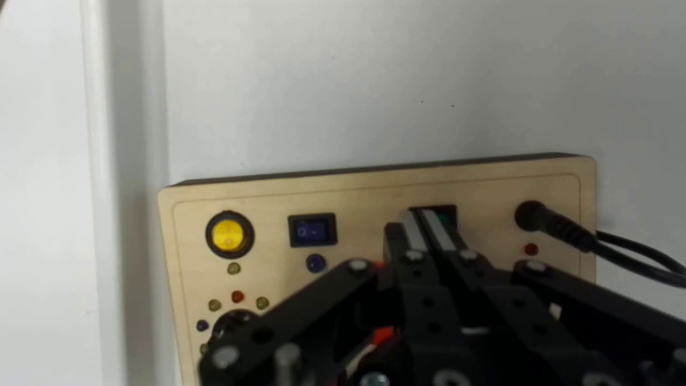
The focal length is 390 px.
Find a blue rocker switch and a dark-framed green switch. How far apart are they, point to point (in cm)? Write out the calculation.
Blue rocker switch: pixel (312, 231), depth: about 17.3 cm
Dark-framed green switch: pixel (445, 218), depth: about 16.9 cm
Gap across the image: about 5.8 cm
Depth gap = 17.3 - 16.9 = 0.4 cm
Distance = sqrt(gap across the image^2 + depth gap^2) = sqrt(5.8^2 + 0.4^2) = 5.8 cm
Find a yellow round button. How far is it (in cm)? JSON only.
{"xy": [228, 236], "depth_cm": 17.6}
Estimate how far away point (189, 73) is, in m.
0.200
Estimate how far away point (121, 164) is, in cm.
19.7
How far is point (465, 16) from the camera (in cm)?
18.7
